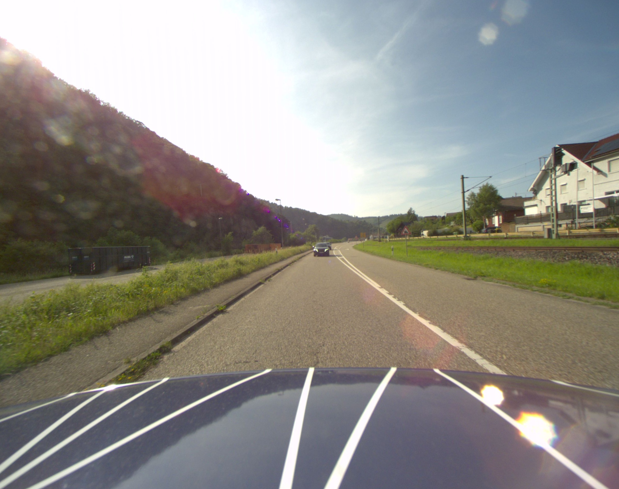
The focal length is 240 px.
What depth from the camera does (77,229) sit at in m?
78.0

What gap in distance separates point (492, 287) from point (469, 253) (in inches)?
370

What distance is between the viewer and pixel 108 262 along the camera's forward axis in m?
24.3

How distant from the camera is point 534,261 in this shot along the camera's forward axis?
11.3 m

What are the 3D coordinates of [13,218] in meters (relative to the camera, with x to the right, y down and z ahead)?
(-63.59, -5.52, 52.93)

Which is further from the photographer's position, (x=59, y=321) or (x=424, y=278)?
(x=424, y=278)

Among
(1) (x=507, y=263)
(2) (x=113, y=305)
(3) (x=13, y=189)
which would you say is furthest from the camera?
(3) (x=13, y=189)

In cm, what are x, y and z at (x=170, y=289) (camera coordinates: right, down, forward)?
(-405, 131, 712)

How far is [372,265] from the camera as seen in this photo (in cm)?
1698

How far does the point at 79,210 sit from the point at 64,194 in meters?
5.67

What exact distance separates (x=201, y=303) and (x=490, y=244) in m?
24.2

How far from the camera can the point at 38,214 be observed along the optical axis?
5739 cm

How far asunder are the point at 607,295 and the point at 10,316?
12.6 meters

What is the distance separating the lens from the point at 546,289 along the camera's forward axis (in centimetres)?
686

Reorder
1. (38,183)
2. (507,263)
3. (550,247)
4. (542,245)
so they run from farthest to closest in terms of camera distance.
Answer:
(38,183) > (542,245) > (550,247) > (507,263)

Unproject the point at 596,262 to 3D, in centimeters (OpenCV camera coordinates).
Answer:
(1079, 67, 899)

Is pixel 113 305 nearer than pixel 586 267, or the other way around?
pixel 113 305

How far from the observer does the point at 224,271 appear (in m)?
11.6

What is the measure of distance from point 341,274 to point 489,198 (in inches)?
2184

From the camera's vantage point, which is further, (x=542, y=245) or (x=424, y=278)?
(x=542, y=245)

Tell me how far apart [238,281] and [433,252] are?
55.8 ft

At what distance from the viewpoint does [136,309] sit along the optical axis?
5557 mm

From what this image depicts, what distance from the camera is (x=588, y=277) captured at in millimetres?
8299
